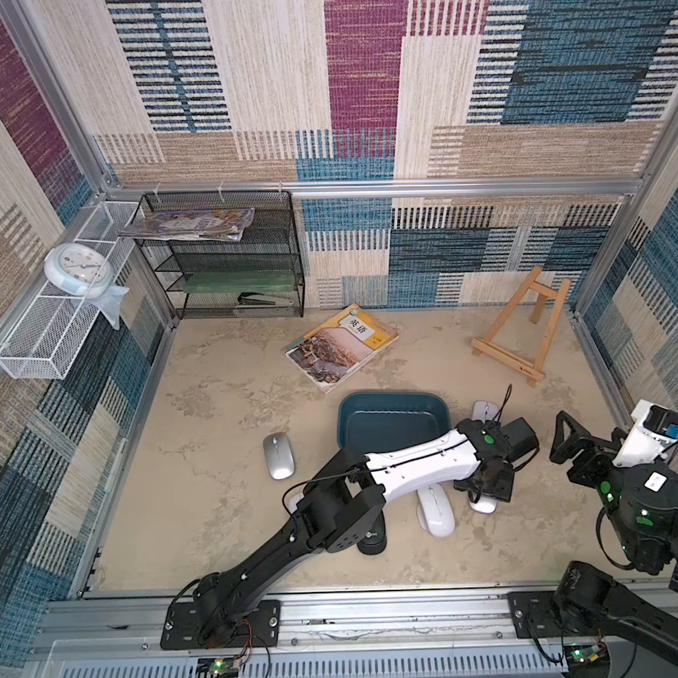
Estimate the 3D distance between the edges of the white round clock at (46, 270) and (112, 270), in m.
0.099
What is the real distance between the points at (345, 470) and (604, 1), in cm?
87.1
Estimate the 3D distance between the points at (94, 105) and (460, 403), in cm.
97.9
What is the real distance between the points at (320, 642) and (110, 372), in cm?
71.5
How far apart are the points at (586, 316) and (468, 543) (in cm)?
76.5
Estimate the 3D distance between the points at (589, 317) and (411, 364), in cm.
54.7
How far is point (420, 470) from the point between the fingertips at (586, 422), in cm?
26.8
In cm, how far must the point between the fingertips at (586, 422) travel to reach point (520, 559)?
33.5
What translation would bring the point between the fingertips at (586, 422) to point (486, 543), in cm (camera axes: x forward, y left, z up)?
18.7, 9.6, -26.6
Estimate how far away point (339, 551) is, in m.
0.578
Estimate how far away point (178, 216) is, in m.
0.936
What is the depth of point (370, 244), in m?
1.106
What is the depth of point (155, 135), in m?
0.865
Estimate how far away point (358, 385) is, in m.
1.075
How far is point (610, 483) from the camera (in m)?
0.542
